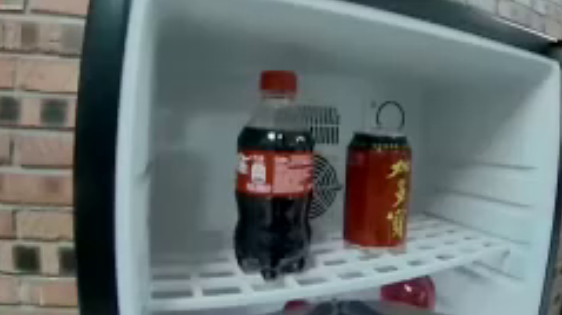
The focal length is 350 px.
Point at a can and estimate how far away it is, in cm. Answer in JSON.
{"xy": [379, 189], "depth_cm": 32.6}
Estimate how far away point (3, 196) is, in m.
0.44
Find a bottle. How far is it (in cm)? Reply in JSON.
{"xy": [273, 179], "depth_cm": 25.3}
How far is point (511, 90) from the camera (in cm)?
37.0
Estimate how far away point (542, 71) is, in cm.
33.0
